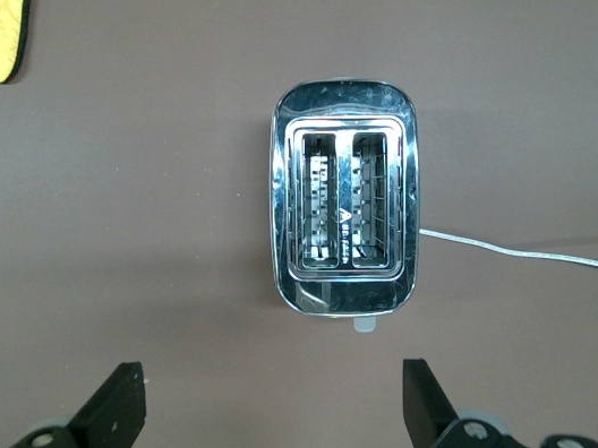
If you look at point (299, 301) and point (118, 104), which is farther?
point (118, 104)

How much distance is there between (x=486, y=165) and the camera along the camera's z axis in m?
0.622

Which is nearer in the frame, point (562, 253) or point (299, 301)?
point (299, 301)

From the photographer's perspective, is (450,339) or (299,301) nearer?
(299,301)

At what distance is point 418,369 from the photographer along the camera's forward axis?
0.456 ft

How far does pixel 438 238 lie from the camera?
0.633 m

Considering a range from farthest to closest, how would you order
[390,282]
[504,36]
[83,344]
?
[83,344]
[504,36]
[390,282]

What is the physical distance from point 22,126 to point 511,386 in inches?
32.17

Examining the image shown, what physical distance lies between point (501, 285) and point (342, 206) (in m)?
0.324

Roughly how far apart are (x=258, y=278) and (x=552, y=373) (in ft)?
1.490

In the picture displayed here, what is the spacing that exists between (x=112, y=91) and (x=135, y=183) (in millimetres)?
139

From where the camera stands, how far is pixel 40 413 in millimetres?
675

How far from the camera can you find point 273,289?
0.648 metres

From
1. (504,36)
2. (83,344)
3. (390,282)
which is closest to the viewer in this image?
(390,282)

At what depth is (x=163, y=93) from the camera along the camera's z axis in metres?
0.628

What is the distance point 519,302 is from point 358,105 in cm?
40.2

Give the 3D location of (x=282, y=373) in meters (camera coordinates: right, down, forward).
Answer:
(-0.024, 0.222, 0.658)

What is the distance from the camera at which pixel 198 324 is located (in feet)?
2.151

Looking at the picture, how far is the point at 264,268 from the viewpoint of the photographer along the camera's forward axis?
64.6 centimetres

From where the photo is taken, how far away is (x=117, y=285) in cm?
65.4

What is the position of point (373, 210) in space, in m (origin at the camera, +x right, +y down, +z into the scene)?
(0.081, -0.015, 0.478)

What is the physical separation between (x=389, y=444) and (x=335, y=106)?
0.510m

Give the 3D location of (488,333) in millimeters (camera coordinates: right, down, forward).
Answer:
(278, 160, 643)
